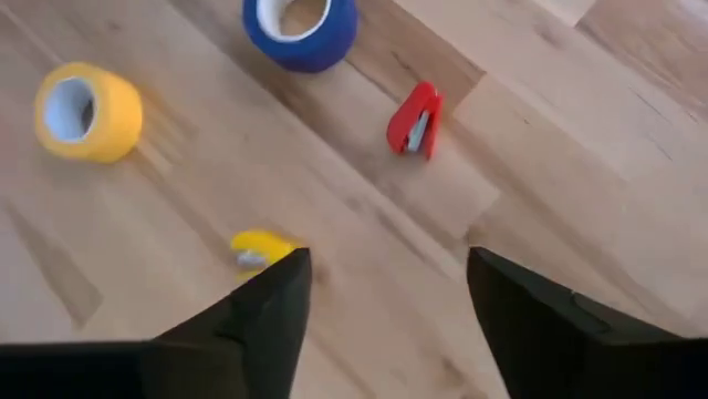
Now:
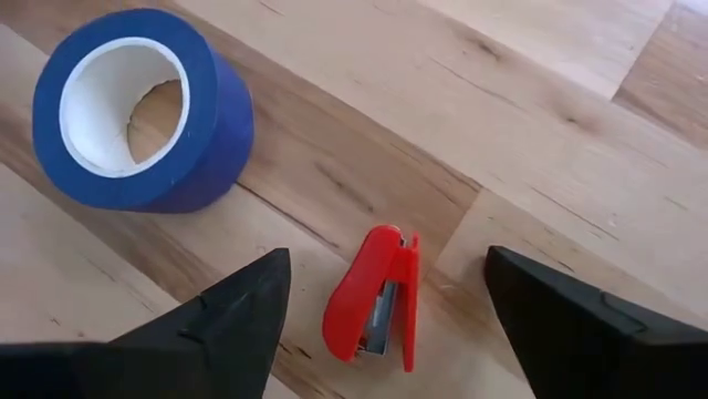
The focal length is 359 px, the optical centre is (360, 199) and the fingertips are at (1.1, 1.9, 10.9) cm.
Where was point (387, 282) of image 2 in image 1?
[424, 112]
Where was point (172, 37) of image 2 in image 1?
out of view
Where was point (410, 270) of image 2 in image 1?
[437, 107]
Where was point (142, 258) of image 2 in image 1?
[284, 97]
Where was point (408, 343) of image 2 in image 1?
[429, 145]
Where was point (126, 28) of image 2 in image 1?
out of view
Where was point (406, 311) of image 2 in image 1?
[431, 130]
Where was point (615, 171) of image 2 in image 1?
[565, 69]
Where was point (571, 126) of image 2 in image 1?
[543, 40]
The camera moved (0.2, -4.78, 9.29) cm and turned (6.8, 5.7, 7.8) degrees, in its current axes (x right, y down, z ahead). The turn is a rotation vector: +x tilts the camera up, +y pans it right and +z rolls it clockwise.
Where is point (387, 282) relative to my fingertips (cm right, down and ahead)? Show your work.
In image 1: (424, 112)
Lens distortion: small
Corrected for the turn = (424, 112) rotated by (-6.8, -5.7, -7.8) degrees = (378, 151)
Shift in y = 151 - 282 = -131 px
Pixels from centre = 151 - 199 = -48 px
Depth = (focal length * move down - pixels from centre * move ahead) / shift = (359 * (-4.78) - (-48) * 9.29) / (-131) = (-1716.02 - (-445.92)) / (-131) = -1270.1 / (-131) = 9.7 cm
Right of the camera = (x - centre x) * depth / focal length = (387 - 360) * 9.7 / 359 = 0.7 cm
Down from the camera = (y - centre y) * depth / focal length = (282 - 199) * 9.7 / 359 = 2.2 cm
From the fingertips = (right, down, depth) - fingertips = (0.7, 2.2, 9.7) - (1.1, 1.9, 10.9) = (-0.4, 0.3, -1.2) cm
Between the fingers? yes
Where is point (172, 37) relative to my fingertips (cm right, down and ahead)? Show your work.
In image 1: out of view, so can't triangulate
Depth ≈ 10.4 cm
Right of the camera = (x - centre x) * depth / focal length = (172 - 360) * 10.4 / 359 = -5.4 cm
Down from the camera = (y - centre y) * depth / focal length = (37 - 199) * 10.4 / 359 = -4.7 cm
From the fingertips = (right, down, depth) - fingertips = (-5.4, -4.7, 10.4) - (1.1, 1.9, 10.9) = (-6.5, -6.6, -0.5) cm
Between the fingers? no
